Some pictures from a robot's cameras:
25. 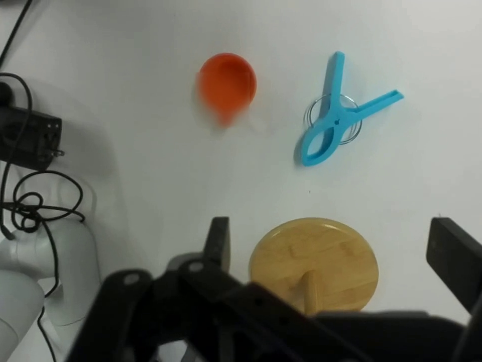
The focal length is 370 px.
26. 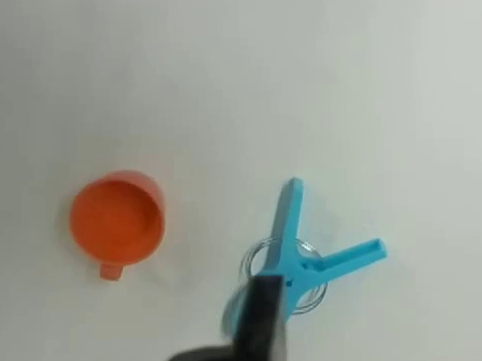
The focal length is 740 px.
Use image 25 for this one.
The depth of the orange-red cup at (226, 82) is 36.5cm.
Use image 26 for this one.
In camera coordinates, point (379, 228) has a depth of 50.1cm.
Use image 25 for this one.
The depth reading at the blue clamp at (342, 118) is 37.7cm.
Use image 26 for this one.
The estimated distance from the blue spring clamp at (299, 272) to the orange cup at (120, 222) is 12.0cm.
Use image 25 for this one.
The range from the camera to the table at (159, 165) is 44.7cm.
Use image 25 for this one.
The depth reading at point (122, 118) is 43.0cm.
